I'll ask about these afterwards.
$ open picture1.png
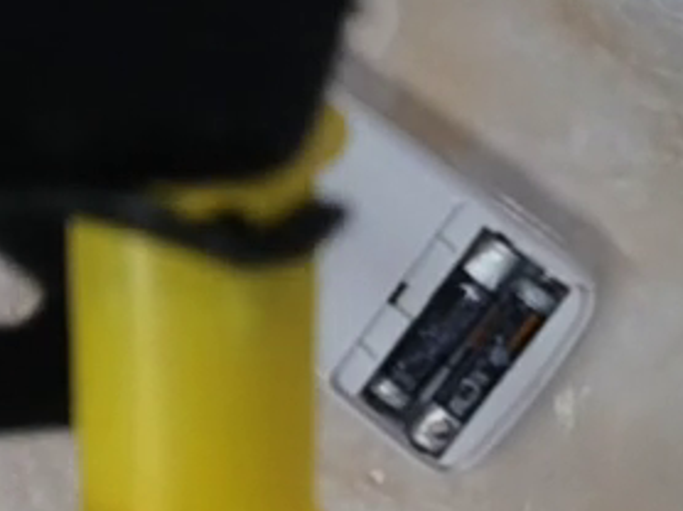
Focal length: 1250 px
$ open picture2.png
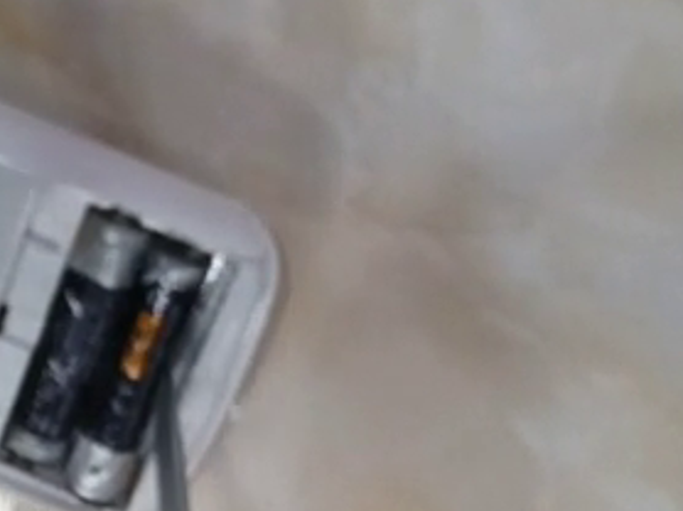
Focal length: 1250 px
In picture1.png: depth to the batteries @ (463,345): 25.8 centimetres
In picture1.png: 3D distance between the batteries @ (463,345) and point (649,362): 4.0 centimetres
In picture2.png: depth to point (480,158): 19.1 centimetres
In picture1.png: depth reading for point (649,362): 26.1 centimetres
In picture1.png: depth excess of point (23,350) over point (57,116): 5.6 centimetres
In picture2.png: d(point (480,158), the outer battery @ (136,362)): 6.1 centimetres
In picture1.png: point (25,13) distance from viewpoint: 5.3 centimetres
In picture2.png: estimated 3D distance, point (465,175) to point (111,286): 5.8 centimetres
